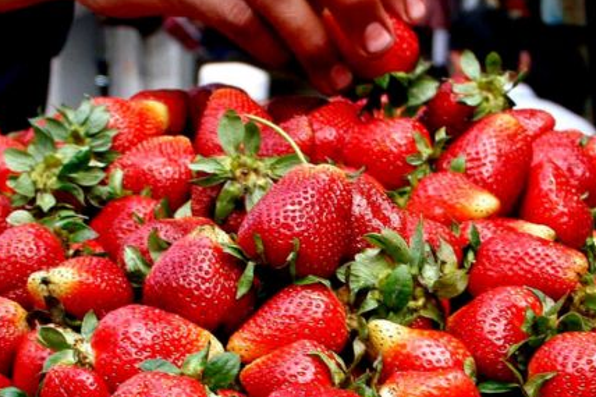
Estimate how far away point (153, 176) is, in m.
0.528
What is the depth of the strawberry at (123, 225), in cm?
50.7
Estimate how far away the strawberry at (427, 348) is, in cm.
43.8
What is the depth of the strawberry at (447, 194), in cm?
51.1
